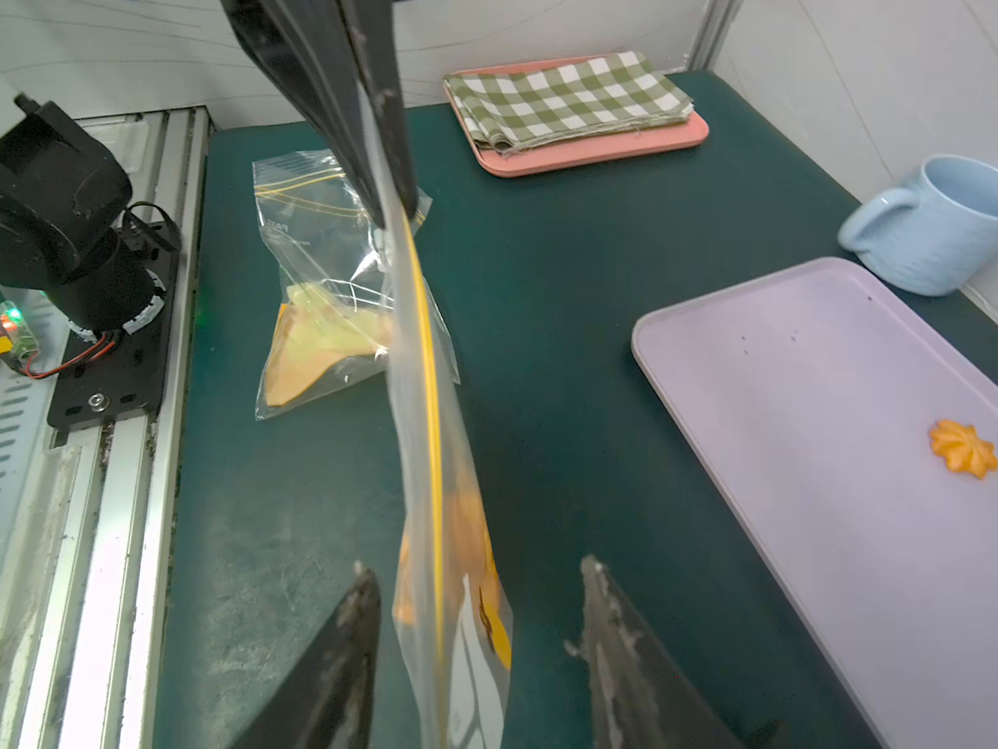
Query: Would a straight-line move of 70 cm from the gripper's fingertips be too short to reach the bag @ (350, 336)?
Result: Nope
Query: Moving the orange swirl cookie @ (968, 452) toward the bag @ (350, 336): is that a move to the left or to the right in this view?
Result: Left
Query: Tell me whether the orange swirl cookie @ (968, 452) needs to go down or up in the image to reach the bag @ (350, 336).
Result: Up
